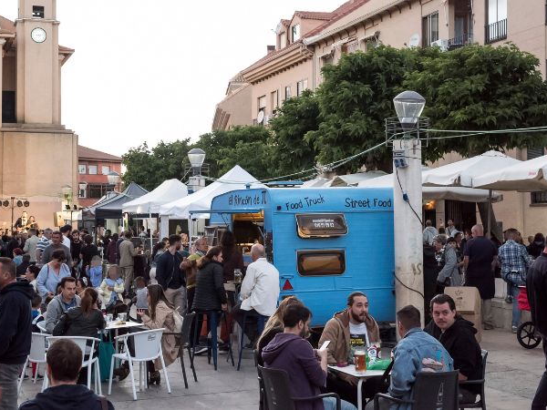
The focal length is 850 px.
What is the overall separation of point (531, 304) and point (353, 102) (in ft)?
61.8

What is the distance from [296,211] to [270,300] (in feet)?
5.43

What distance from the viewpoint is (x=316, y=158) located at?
93.0 ft

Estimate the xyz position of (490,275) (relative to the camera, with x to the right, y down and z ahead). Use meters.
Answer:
(3.89, 1.27, 15.46)

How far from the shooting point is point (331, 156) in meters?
27.0

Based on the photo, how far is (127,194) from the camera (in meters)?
29.1

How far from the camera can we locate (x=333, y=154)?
88.0 ft

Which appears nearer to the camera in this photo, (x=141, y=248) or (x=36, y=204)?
(x=141, y=248)

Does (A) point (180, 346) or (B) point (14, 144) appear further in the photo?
(B) point (14, 144)

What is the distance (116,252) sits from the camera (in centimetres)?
2521

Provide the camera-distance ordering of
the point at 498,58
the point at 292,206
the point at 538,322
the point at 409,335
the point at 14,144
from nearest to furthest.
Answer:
the point at 409,335
the point at 538,322
the point at 292,206
the point at 498,58
the point at 14,144

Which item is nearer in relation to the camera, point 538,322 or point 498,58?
point 538,322

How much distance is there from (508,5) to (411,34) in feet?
18.6

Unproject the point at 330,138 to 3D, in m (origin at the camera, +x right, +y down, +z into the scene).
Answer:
(1.77, -2.06, 26.65)

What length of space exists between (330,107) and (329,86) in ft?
2.23

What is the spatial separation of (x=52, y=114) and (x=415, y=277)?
3916 centimetres

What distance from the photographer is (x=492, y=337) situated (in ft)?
48.2

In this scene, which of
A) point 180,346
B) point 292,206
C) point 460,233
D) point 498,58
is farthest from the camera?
point 498,58

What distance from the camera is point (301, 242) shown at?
13.3 m

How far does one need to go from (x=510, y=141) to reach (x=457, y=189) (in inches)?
106

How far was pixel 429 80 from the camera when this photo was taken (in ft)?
77.3

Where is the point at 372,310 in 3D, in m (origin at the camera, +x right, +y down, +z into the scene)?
(1.57, 1.68, 13.67)

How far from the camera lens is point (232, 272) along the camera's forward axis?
578 inches
